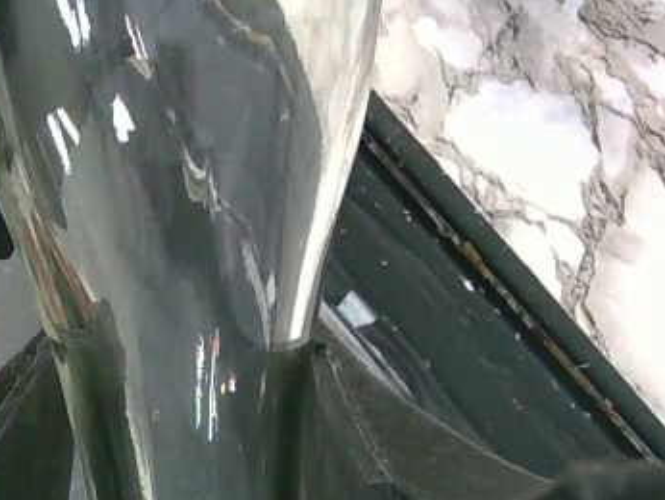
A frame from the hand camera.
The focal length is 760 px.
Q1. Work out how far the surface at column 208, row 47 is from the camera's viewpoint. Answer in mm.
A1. Somewhere near 133 millimetres.

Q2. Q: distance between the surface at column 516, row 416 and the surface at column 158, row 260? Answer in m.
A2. Around 0.217 metres.

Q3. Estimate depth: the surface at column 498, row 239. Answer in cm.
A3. Close to 29.3 centimetres.

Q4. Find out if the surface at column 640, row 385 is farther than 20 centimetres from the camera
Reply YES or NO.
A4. YES

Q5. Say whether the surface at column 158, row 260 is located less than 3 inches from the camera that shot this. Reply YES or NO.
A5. NO

